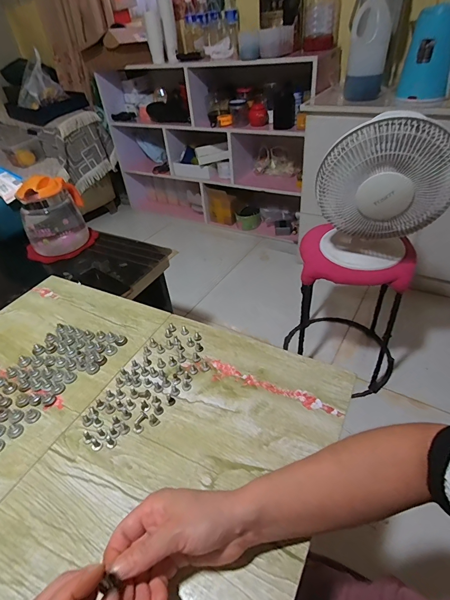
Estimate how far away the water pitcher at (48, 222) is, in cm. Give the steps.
Endpoints: (40, 175), (61, 259)
Physical size ≈ 24.1 cm
Size in pixels = √((61 - 40)² + (259 - 175)²) = 87 px
Focal length ≈ 340 px
Depth = focal length · physical size / size in pixels = 340 · 24.1 / 87 = 94.2 cm
